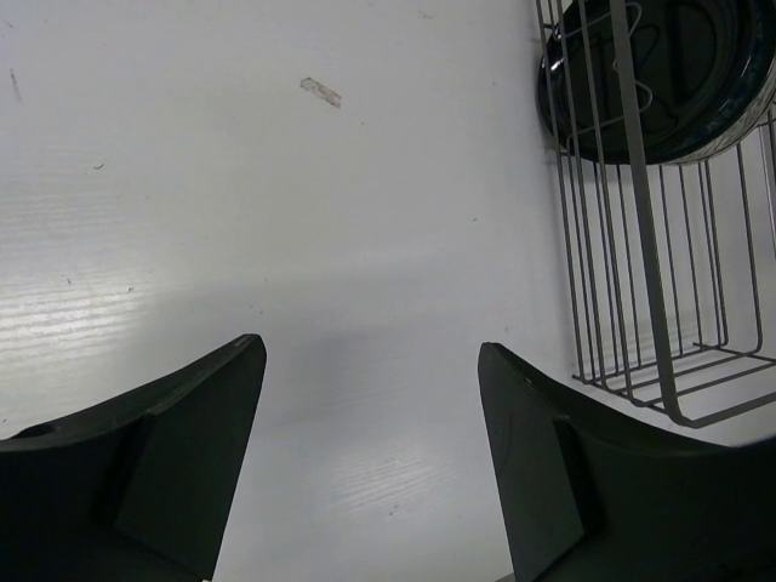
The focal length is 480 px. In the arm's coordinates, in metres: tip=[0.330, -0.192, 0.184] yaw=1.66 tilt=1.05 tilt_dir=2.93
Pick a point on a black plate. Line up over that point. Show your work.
Black plate: at (705, 53)
Where the gripper would land: (257, 344)
Error right in the picture ≈ 0.272 m
Error up in the picture ≈ 0.202 m
Picture right, in the arm's axes = (cos(yaw), sin(yaw)) = (cos(1.66), sin(1.66)) = (-0.089, 0.996)
Picture up, in the arm's axes = (-sin(yaw), cos(yaw)) = (-0.996, -0.089)
Move = error right × picture right + error up × picture up = 0.272 × (-0.089, 0.996) + 0.202 × (-0.996, -0.089) = (-0.225, 0.253) m
New position = tip + move = (0.330, -0.192) + (-0.225, 0.253) = (0.105, 0.061) m
Distance to move = √((-0.225)² + 0.253²) = 0.339 m
Lined up to begin with (within 0.02 m)? 0.339 ≥ 0.02, so no
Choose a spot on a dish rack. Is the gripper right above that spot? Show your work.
Dish rack: at (669, 245)
Where the gripper would land: (257, 344)
Error right in the picture ≈ 0.404 m
Error up in the picture ≈ 0.100 m
Picture right, in the arm's axes = (cos(yaw), sin(yaw)) = (cos(1.66), sin(1.66)) = (-0.089, 0.996)
Picture up, in the arm's axes = (-sin(yaw), cos(yaw)) = (-0.996, -0.089)
Move = error right × picture right + error up × picture up = 0.404 × (-0.089, 0.996) + 0.100 × (-0.996, -0.089) = (-0.136, 0.393) m
New position = tip + move = (0.330, -0.192) + (-0.136, 0.393) = (0.194, 0.201) m
Distance to move = √((-0.136)² + 0.393²) = 0.416 m
Lined up (within 0.02 m)? 0.416 ≥ 0.02, so no
